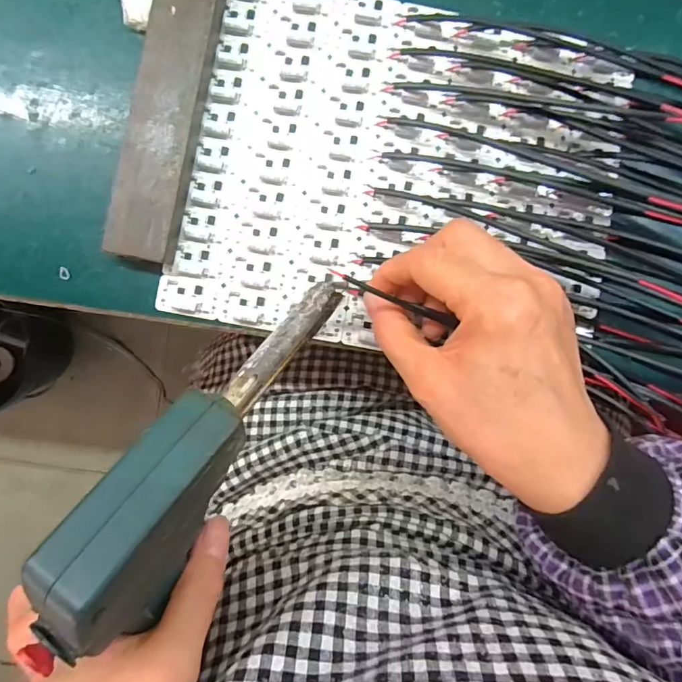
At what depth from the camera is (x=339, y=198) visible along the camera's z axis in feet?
0.869

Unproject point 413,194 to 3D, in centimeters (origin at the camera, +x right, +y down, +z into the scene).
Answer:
(4.1, -8.4, 26.9)

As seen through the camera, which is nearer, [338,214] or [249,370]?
[249,370]

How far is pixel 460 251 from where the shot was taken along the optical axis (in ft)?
0.739

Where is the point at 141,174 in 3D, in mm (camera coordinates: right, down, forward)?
(-106, -89, 240)

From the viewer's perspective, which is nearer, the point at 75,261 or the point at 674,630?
the point at 674,630

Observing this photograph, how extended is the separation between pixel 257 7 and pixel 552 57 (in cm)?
17.1

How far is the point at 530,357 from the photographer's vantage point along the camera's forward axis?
0.635 feet

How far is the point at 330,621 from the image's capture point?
0.735 feet

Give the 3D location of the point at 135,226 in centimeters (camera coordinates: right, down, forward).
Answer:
(-10.8, -6.0, 23.9)

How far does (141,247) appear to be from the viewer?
239mm

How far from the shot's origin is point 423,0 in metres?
0.265

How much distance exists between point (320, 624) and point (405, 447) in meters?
0.128

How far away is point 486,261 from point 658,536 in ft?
0.425

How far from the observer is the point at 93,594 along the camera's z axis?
0.145 metres

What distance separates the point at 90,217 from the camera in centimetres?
25.4

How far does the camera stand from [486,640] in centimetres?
20.9

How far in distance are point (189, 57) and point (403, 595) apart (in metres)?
0.289

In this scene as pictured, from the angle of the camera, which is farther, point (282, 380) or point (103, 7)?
point (282, 380)

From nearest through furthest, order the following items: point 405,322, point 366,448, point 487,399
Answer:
1. point 487,399
2. point 405,322
3. point 366,448

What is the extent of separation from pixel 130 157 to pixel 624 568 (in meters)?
0.296

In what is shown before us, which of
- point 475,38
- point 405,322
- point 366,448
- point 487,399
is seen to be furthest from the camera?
point 366,448

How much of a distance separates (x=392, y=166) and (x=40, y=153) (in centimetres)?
19.7
